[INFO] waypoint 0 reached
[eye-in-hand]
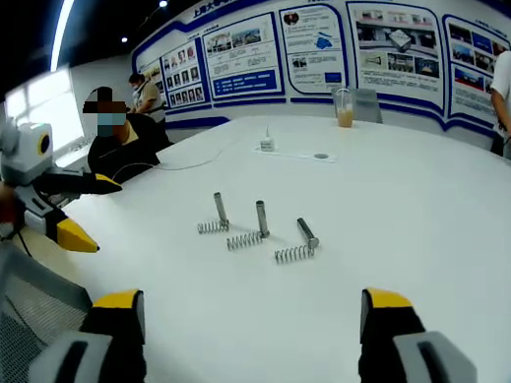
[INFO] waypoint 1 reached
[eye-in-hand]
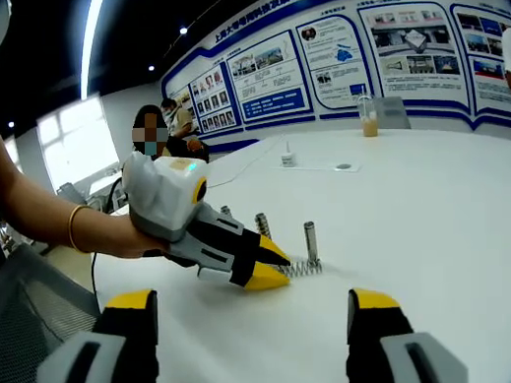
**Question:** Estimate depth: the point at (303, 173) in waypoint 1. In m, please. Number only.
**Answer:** 0.533

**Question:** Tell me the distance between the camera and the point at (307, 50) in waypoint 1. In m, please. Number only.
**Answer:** 1.884

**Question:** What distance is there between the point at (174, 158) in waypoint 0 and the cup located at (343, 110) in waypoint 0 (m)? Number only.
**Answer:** 0.719

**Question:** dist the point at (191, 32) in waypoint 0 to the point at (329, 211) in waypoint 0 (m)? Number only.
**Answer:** 3.397

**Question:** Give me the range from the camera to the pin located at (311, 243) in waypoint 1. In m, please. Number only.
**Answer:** 0.220

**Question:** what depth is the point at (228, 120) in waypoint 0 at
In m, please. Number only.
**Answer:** 2.955

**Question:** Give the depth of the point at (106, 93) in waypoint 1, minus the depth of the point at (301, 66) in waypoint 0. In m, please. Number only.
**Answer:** 1.429

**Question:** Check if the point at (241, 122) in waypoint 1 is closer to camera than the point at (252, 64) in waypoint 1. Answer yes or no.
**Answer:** no

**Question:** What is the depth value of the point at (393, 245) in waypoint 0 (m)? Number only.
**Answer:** 0.242

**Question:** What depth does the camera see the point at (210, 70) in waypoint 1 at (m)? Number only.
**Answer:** 2.970

